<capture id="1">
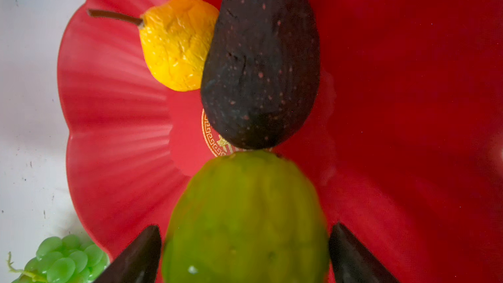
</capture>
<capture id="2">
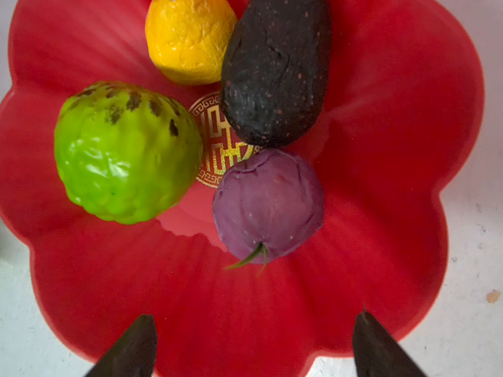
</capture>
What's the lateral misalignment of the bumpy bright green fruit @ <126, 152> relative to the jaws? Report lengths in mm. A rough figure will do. 56 to the left
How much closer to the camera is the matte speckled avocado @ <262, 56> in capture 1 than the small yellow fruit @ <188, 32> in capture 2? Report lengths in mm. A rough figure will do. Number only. 59
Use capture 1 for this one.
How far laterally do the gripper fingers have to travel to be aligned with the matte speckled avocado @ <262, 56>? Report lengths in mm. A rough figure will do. 8 to the right
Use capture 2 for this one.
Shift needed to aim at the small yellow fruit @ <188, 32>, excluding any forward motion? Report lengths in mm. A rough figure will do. 32 to the left, then 73 up
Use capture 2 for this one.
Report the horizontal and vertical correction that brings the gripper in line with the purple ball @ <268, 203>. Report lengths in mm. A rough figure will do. 7 to the right, then 9 up
